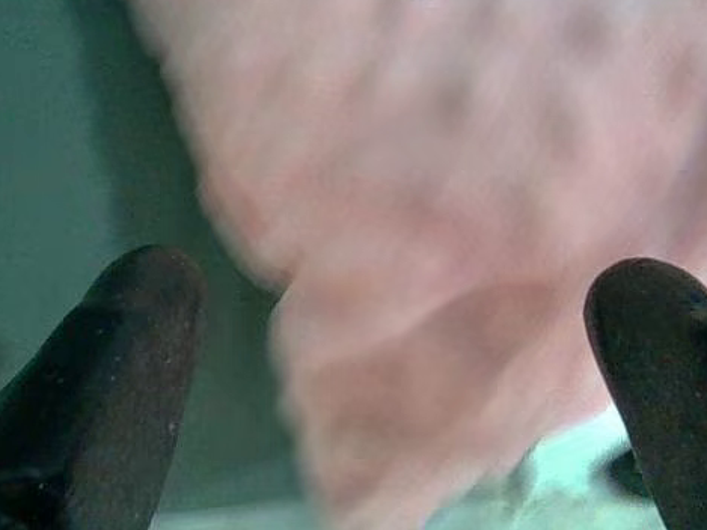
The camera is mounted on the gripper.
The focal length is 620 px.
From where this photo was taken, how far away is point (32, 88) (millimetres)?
231 millimetres
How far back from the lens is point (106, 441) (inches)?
2.6 inches
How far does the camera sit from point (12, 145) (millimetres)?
225 millimetres
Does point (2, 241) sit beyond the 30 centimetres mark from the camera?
no
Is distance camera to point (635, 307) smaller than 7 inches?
yes
